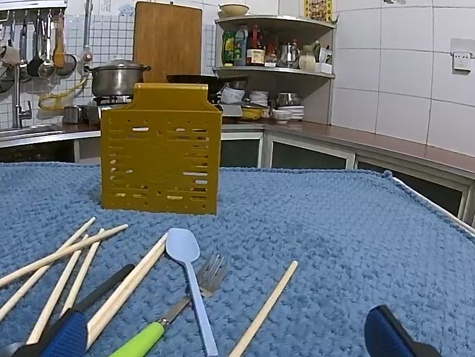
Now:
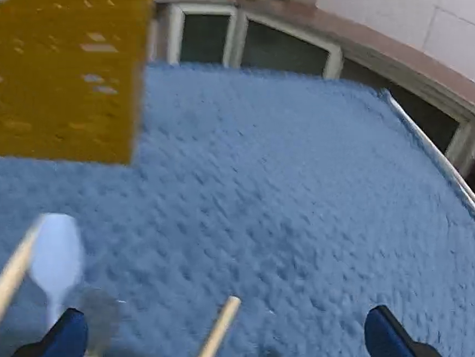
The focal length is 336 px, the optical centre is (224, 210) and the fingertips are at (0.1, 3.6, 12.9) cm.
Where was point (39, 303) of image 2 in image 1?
[174, 267]
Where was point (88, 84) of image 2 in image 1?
[188, 161]
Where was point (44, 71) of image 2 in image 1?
[158, 152]
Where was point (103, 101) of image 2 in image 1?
[197, 172]
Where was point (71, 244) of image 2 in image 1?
[192, 241]
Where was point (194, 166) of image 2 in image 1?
[257, 216]
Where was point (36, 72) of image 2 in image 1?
[153, 153]
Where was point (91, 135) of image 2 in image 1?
[189, 194]
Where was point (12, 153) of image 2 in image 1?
[130, 206]
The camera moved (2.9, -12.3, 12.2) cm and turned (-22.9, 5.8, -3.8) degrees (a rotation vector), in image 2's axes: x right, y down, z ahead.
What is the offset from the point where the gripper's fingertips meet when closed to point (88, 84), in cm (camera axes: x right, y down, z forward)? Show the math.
Match in image 1: (188, 161)
Lens distortion: too large to triangulate
Depth ≈ 21.8 cm
Right of the camera ≈ -9.9 cm
Down from the camera ≈ -9.1 cm
Offset = (right, down, depth) - fingertips = (-9.9, -9.1, 21.8) - (0.1, 3.6, 12.9) = (-10.0, -12.7, 8.9) cm
Is that point where the fingertips would close? no
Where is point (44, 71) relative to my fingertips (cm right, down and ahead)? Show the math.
Match in image 1: (158, 152)
Lens distortion: too large to triangulate
Depth ≈ 20.6 cm
Right of the camera ≈ -13.2 cm
Down from the camera ≈ -10.1 cm
Offset = (right, down, depth) - fingertips = (-13.2, -10.1, 20.6) - (0.1, 3.6, 12.9) = (-13.3, -13.7, 7.7) cm
Is that point where the fingertips would close? no
